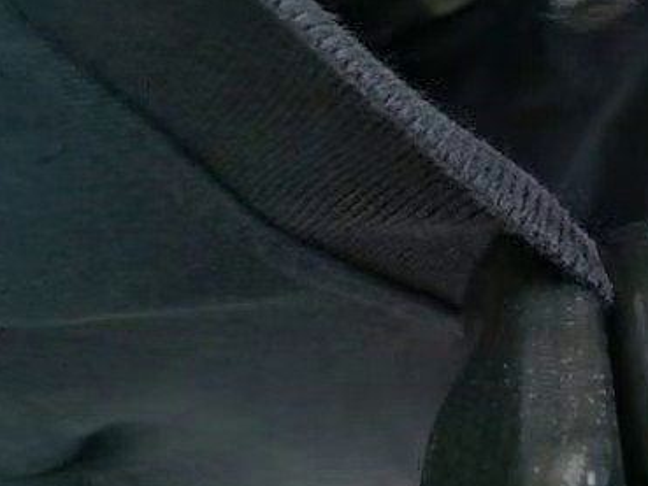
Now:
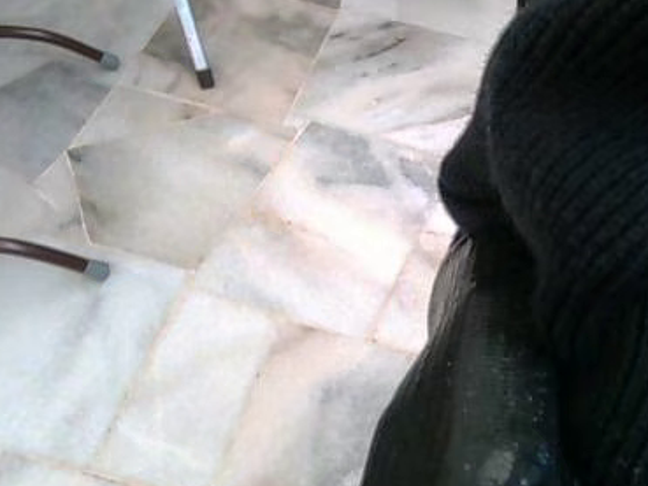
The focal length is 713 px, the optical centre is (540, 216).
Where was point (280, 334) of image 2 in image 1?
hidden
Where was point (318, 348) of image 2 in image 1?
hidden
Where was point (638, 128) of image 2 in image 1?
moved
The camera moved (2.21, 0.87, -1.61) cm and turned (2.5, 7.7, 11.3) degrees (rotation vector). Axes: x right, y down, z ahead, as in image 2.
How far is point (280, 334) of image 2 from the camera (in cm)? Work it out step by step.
In image 1: hidden, so can't triangulate
Depth by eye ≈ 93.8 cm
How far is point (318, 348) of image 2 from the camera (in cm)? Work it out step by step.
In image 1: hidden, so can't triangulate
Depth by eye ≈ 93.2 cm
